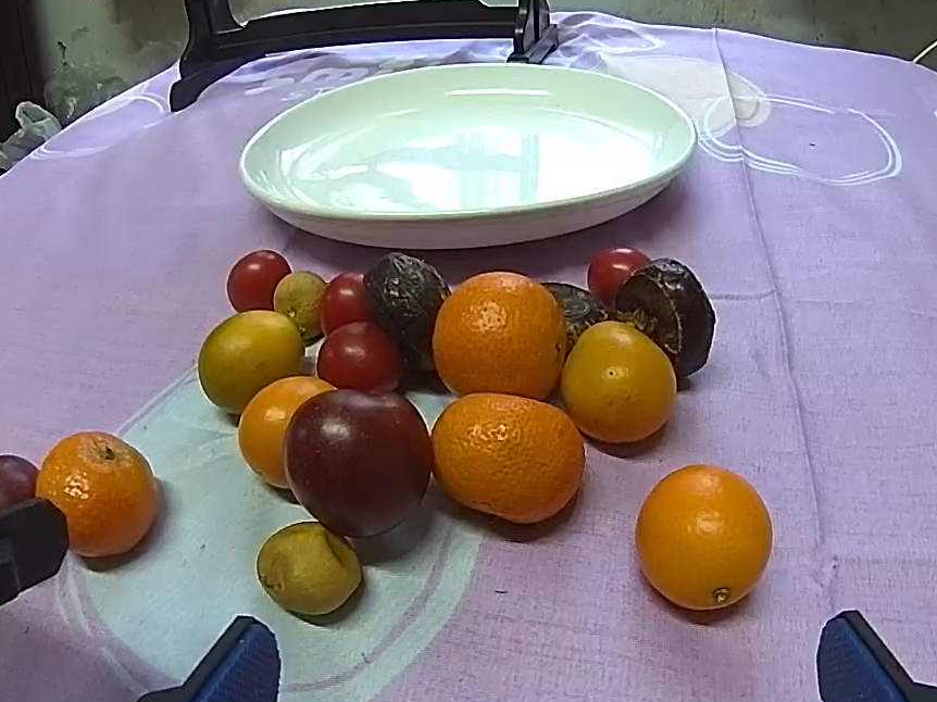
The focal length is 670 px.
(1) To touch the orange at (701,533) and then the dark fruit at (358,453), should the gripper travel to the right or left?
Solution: left
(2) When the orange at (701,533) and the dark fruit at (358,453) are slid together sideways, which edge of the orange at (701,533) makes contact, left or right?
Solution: left
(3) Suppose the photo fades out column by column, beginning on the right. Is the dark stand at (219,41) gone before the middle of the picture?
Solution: no
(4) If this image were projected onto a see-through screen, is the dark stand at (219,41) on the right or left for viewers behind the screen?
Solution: right
